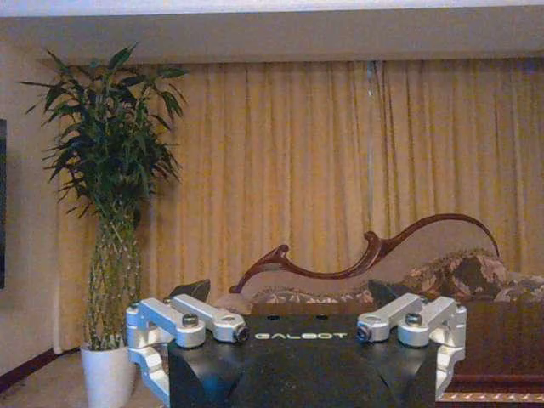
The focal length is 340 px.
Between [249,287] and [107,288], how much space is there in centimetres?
86.7

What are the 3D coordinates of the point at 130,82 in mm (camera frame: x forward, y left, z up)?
(2127, 909, 803)

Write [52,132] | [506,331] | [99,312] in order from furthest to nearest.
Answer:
1. [52,132]
2. [99,312]
3. [506,331]

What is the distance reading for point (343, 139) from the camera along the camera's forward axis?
103.64 inches

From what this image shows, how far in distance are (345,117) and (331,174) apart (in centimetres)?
46.9

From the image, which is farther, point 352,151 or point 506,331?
point 352,151

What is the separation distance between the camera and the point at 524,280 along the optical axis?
1.76 meters

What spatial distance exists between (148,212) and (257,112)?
1.17m

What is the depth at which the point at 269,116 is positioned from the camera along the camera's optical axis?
8.729 feet

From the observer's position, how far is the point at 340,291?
6.333 feet

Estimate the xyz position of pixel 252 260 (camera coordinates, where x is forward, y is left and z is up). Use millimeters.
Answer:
(2627, 163, -408)

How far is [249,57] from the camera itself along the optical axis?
251.9 cm

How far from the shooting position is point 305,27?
6.849 ft

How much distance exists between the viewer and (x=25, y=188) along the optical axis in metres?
2.35

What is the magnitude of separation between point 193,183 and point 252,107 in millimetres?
766

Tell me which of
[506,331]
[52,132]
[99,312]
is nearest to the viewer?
[506,331]

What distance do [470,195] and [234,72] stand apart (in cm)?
211.8

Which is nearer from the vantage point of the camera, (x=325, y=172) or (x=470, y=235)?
(x=470, y=235)

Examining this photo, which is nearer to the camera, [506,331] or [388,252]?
[506,331]

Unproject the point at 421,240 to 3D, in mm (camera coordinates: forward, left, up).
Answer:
(2058, -917, -201)

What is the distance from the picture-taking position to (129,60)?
2.51 m

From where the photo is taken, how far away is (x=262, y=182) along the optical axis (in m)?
2.64

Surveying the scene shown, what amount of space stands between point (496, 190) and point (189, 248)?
2.47 meters
